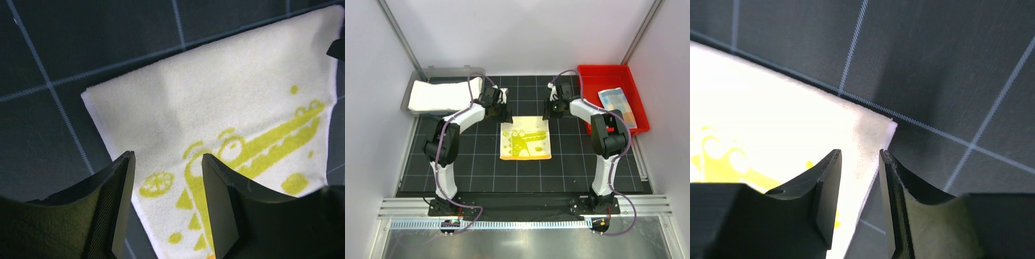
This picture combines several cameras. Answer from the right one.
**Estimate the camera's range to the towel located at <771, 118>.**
I'd say 196 millimeters.

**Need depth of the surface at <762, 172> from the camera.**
It's roughly 218 millimeters from the lens.

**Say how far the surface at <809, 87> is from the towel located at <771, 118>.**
They're about 53 millimeters apart.

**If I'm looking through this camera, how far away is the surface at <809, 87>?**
I'd estimate 174 millimeters.

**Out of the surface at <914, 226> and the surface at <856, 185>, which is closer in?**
The surface at <914, 226> is nearer the lens.

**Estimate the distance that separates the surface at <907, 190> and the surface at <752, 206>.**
I get 55 millimeters.

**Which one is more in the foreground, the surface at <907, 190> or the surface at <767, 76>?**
Closer: the surface at <907, 190>

